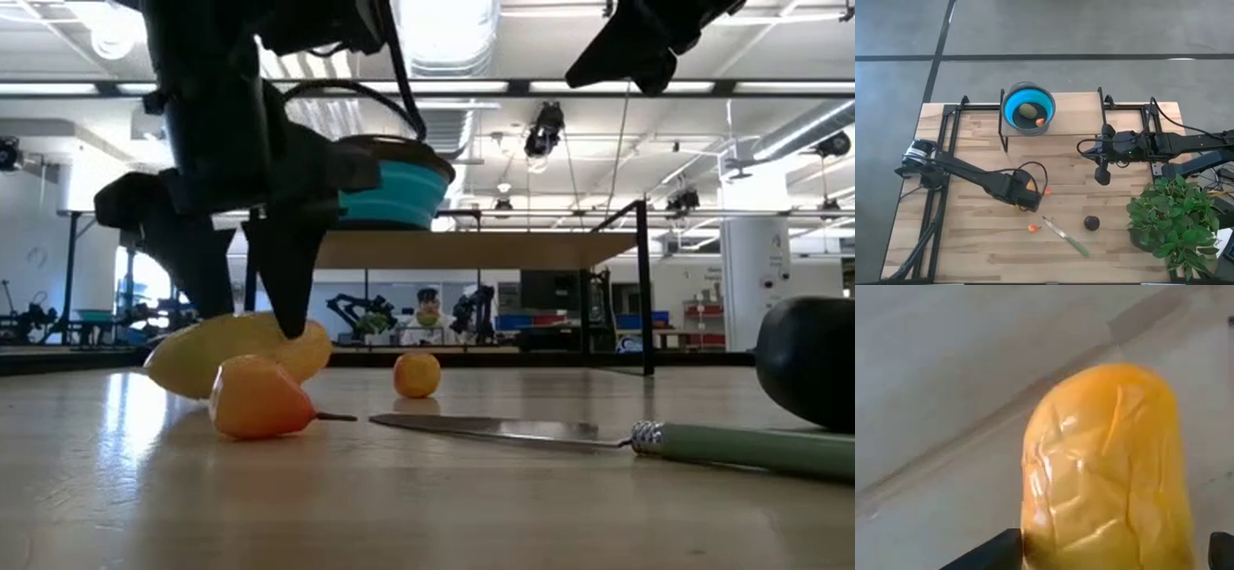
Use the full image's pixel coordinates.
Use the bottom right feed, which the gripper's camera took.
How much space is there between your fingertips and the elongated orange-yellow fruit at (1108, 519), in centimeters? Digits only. 1.6
